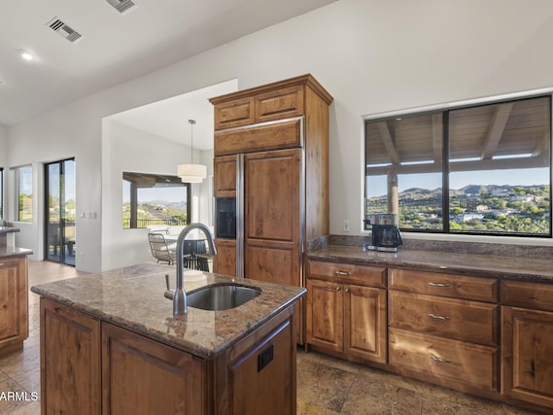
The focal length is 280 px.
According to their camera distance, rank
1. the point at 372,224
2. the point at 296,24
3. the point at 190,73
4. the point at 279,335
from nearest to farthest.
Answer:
1. the point at 279,335
2. the point at 372,224
3. the point at 296,24
4. the point at 190,73

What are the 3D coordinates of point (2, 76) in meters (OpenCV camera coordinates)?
(-4.97, -2.38, 5.11)

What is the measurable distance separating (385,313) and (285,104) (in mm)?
1966

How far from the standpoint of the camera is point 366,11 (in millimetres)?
2772

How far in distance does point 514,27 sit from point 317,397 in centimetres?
327

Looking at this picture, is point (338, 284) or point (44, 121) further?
point (44, 121)

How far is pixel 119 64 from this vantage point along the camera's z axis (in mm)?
4311

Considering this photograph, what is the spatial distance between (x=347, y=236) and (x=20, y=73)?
618 centimetres

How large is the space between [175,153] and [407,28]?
18.9ft

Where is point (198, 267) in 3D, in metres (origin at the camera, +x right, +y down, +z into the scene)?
(-1.44, 1.12, 5.17)

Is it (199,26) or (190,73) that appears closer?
(199,26)

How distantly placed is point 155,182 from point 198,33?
3.95 meters

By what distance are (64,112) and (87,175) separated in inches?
66.7

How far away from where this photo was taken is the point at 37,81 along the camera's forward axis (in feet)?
16.7

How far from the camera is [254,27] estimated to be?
10.8ft

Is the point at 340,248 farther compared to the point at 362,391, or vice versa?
the point at 340,248

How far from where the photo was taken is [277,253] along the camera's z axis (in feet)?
8.47

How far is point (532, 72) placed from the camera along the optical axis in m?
2.20

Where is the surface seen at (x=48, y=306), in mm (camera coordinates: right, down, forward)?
(-1192, 518, 1465)

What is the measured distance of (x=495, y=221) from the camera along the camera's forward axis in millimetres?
2441

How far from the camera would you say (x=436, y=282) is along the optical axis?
1.96 metres

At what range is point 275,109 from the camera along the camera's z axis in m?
2.59

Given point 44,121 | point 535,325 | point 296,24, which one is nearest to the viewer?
point 535,325
